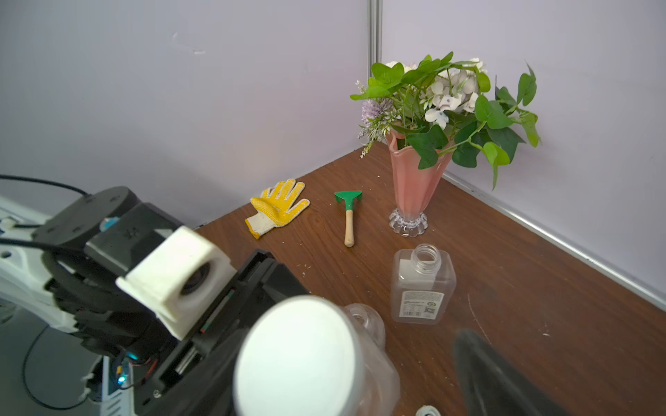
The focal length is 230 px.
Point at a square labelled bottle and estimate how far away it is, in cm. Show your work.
Pixel: (424, 275)
Endpoints: (391, 282), (455, 285)
Span in pixels = sqrt((455 - 391)^2 + (285 - 282)^2) = 64 px
True span: about 9.1 cm
Depth = focal length * true span / span in pixels = 230 * 9.1 / 64 = 32.7 cm
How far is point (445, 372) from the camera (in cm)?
37.0
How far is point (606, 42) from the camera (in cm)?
35.0
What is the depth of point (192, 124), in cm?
54.8
